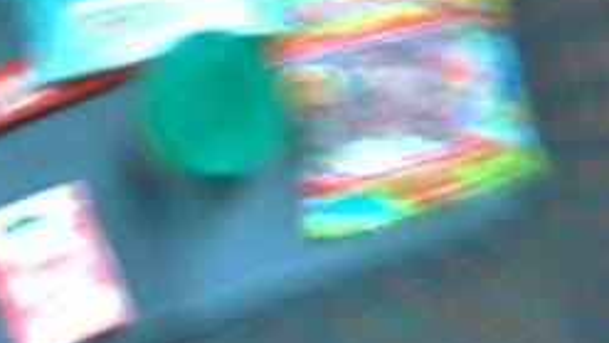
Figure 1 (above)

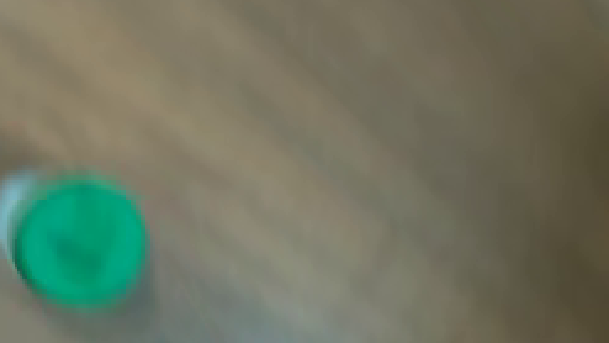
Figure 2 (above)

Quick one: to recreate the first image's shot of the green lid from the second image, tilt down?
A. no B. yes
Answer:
B
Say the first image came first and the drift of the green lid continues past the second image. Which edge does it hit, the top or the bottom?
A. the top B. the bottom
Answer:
B
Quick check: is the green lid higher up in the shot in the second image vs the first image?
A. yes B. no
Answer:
B
